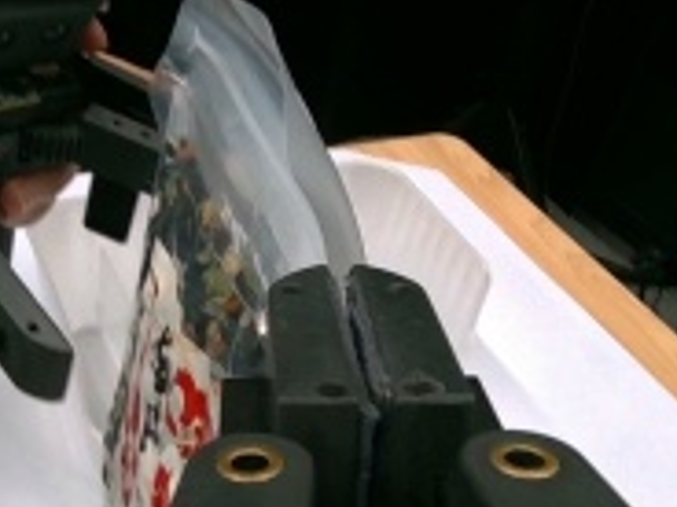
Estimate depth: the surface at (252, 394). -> approximately 8.8 cm
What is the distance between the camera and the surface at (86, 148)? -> approximately 25.7 cm
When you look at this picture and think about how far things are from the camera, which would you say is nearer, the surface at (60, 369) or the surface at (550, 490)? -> the surface at (550, 490)
